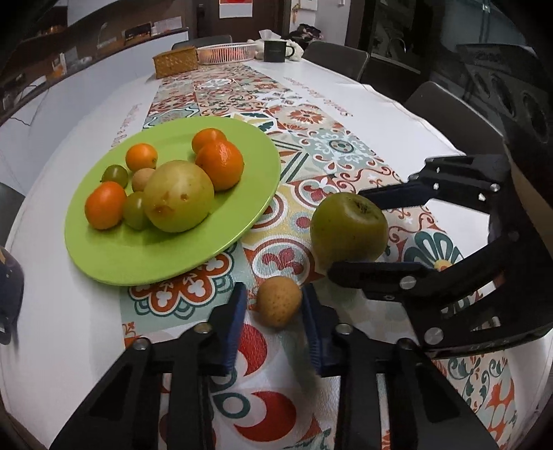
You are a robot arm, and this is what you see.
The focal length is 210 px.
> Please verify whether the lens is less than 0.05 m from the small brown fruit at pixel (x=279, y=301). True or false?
False.
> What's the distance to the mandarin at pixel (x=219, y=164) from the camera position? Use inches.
Maybe 5.7 in.
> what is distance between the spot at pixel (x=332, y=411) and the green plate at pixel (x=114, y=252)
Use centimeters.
The distance is about 17.6 cm.
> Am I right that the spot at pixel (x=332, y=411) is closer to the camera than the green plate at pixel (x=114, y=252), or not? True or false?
True.
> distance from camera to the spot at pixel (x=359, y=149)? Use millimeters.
235 mm or so.
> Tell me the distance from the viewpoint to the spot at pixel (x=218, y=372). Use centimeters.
Maybe 6.6 cm.
